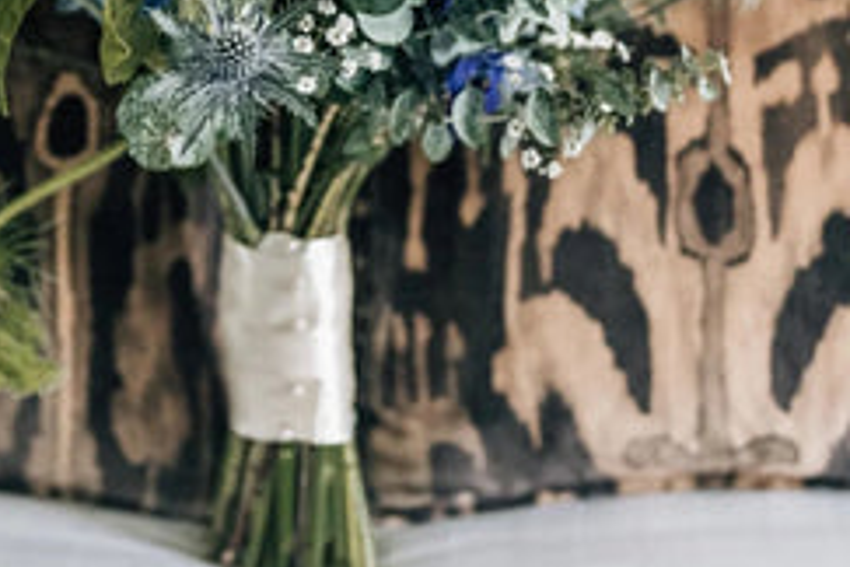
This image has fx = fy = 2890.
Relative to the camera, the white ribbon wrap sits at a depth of 1062 mm.
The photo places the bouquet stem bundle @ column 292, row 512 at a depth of 1067 mm.
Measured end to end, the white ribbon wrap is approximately 76 mm.
